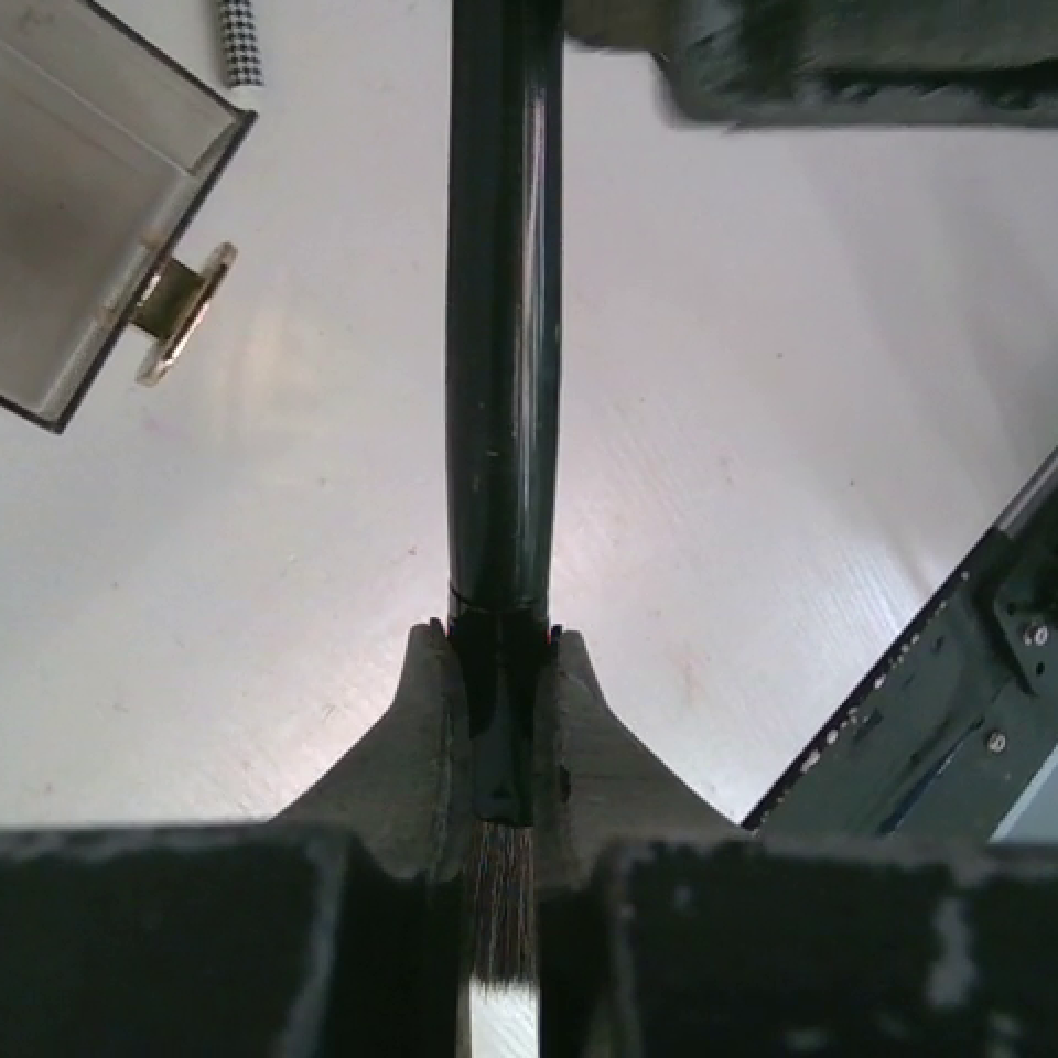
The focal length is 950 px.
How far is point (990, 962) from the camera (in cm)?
3.1
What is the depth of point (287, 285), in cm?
27.2
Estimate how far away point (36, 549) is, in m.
0.249
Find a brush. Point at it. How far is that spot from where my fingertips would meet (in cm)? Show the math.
Where the fingertips would meet: pixel (510, 646), depth ≈ 14.9 cm
Brush: pixel (519, 494), depth ≈ 11.6 cm
Ahead = object depth - fingertip depth = 11.6 - 14.9 = -3.3 cm
Right of the fingertips ≈ 0.1 cm
Down from the fingertips ≈ -2.2 cm
Total distance = √(ahead² + right² + down²) = √((-3.3)² + 0.1² + (-2.2)²) = 4.0 cm
